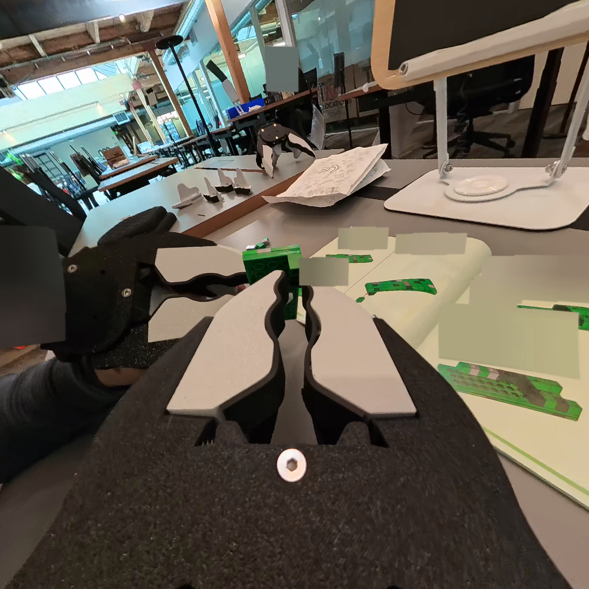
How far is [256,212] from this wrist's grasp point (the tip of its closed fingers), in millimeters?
486

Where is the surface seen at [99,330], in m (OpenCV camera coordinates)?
(-0.115, 0.022, 0.147)

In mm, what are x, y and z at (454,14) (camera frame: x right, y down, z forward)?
(174, -303, 268)

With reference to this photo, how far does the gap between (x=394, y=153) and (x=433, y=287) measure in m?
2.627

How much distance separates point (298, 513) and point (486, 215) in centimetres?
37.6

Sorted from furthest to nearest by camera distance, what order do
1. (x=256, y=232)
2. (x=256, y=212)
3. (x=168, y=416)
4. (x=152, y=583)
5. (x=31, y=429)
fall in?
1. (x=256, y=212)
2. (x=256, y=232)
3. (x=31, y=429)
4. (x=168, y=416)
5. (x=152, y=583)

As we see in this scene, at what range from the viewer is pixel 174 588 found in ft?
0.118

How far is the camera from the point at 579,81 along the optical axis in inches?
70.20

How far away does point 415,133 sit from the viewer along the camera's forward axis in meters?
3.170

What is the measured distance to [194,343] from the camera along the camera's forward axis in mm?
83

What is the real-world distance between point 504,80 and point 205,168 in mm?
2093

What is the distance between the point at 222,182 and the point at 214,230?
0.734 ft

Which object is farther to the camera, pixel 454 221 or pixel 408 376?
pixel 454 221

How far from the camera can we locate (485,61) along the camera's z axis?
0.261m

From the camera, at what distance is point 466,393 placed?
0.537 ft

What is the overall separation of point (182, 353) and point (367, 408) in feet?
0.189

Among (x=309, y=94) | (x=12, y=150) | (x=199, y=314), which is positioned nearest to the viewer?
(x=199, y=314)

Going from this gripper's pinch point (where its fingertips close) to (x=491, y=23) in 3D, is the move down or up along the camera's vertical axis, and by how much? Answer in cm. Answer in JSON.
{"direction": "up", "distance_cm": 26.1}

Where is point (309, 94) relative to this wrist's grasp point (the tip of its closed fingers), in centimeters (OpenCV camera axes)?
(16.6, -222.8, 261.9)

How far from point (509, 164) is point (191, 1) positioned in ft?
23.021

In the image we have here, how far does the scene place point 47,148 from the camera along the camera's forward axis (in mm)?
4912

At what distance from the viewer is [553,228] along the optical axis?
0.259 meters

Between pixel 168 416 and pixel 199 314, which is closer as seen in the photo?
pixel 168 416

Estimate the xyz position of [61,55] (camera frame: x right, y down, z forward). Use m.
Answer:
(-4.447, -4.570, 4.717)

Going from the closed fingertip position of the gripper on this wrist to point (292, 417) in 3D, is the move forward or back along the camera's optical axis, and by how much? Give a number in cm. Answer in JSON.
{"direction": "forward", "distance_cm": 4.4}

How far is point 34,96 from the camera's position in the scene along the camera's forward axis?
189.63 inches

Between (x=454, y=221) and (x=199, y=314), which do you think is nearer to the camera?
(x=199, y=314)
